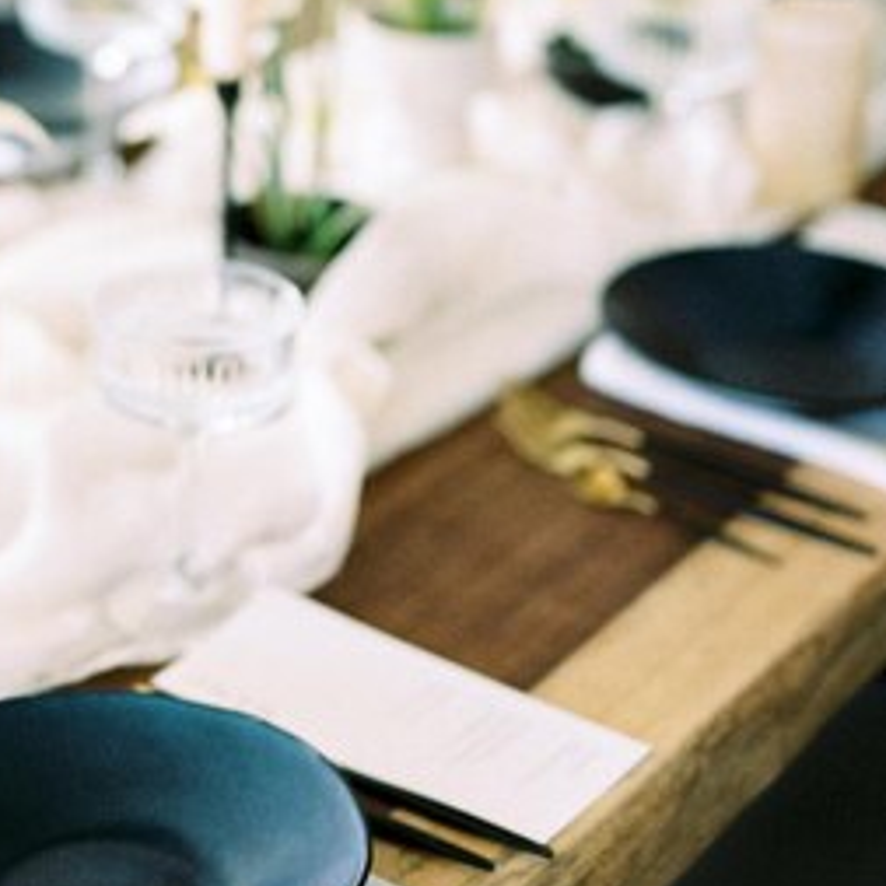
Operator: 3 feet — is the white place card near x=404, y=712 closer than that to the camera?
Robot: No.
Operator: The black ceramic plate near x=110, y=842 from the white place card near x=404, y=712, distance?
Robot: About 0.5 feet.
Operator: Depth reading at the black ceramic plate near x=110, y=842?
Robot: About 5.2 feet.
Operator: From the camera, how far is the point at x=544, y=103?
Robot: About 7.5 feet.
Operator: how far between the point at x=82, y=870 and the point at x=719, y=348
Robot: About 1.8 feet.
